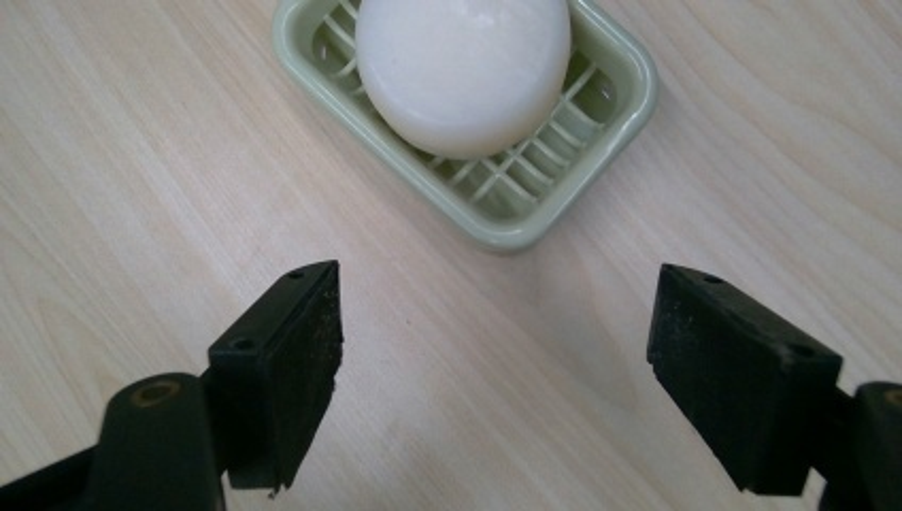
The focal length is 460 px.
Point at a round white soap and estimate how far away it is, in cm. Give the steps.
Position in the image: (462, 58)
Opposite edges: (362, 79), (562, 79)
Size in the image = 562 - 362 = 200 px
Real size: about 5.9 cm
Distance = focal length * real size / size in the image = 460 * 5.9 / 200 = 13.6 cm
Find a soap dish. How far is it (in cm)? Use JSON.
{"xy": [503, 194], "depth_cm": 17.0}
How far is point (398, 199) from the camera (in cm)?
18.7
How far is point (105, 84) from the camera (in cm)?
19.8
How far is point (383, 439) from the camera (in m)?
0.188
